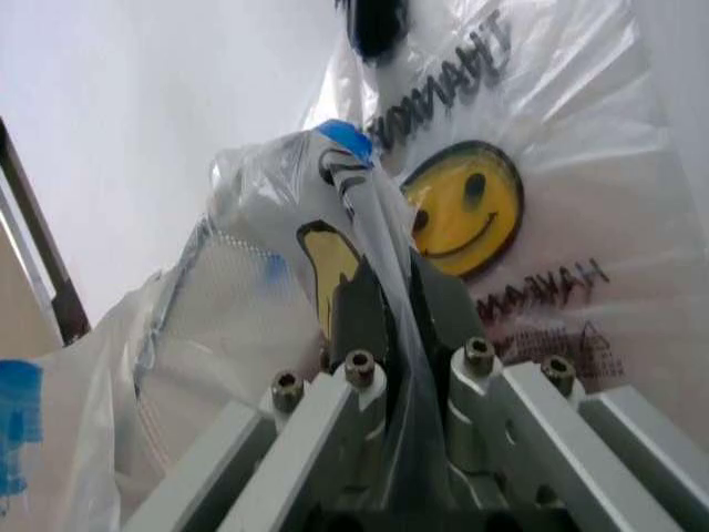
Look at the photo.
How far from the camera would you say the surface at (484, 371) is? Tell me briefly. Roughly 9 cm from the viewpoint.
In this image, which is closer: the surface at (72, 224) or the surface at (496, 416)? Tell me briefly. the surface at (496, 416)
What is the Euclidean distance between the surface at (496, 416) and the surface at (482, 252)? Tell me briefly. Roughly 24 cm in a straight line.
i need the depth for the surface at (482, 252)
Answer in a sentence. It's roughly 31 cm from the lens.
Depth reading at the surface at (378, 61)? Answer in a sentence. That's 32 cm.
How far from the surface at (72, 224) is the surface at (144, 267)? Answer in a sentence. It comes to 23 cm.
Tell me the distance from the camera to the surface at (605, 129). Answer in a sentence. I'd estimate 24 cm.
